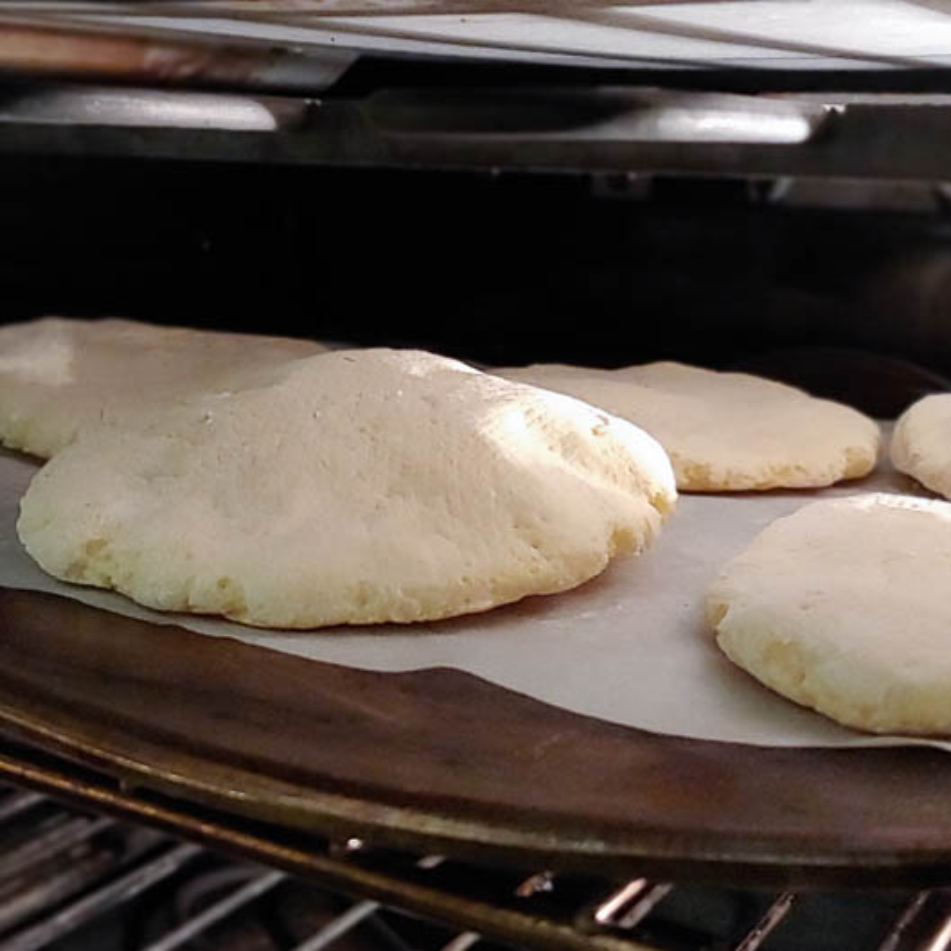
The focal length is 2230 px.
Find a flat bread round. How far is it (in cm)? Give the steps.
Location: (347, 497)
Edges: (24, 513), (671, 480)
Size in pixels = √((671 - 24)² + (513 - 480)²) = 648 px
Real size ≈ 13.5 cm
Distance = focal length × real size / size in pixels = 2230 × 13.5 / 648 = 46.5 cm
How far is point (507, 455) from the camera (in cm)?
47.2
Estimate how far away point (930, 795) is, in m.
0.38
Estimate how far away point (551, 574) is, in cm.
45.1
